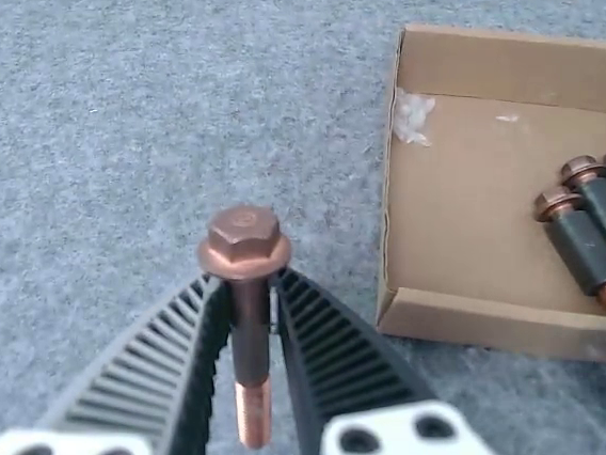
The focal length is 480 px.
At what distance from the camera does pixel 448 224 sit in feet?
0.86

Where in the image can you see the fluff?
(412, 114)

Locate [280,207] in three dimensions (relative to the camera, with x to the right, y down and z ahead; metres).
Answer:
(-0.013, -0.011, 0.273)

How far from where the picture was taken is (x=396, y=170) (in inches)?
11.01

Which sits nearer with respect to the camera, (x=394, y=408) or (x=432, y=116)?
(x=394, y=408)

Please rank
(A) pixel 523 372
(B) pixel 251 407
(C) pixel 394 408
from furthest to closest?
(A) pixel 523 372 > (B) pixel 251 407 > (C) pixel 394 408

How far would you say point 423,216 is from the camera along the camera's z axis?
265 mm

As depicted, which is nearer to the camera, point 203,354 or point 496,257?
point 203,354

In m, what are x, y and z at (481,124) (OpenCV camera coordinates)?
(0.109, -0.063, 0.300)

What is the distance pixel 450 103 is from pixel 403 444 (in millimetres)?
270

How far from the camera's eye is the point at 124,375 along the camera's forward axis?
8.8 centimetres

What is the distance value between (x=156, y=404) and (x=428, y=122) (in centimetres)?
25.6

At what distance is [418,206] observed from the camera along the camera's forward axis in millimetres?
268

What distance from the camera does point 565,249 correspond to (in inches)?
9.71

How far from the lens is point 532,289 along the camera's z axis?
247mm

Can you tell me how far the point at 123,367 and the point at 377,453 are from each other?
0.160 ft

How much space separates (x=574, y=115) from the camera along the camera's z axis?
30.5 centimetres

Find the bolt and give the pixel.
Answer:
(245, 244)

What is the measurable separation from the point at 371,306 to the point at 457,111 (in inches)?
5.42

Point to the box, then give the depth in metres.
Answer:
[460, 218], 0.266 metres
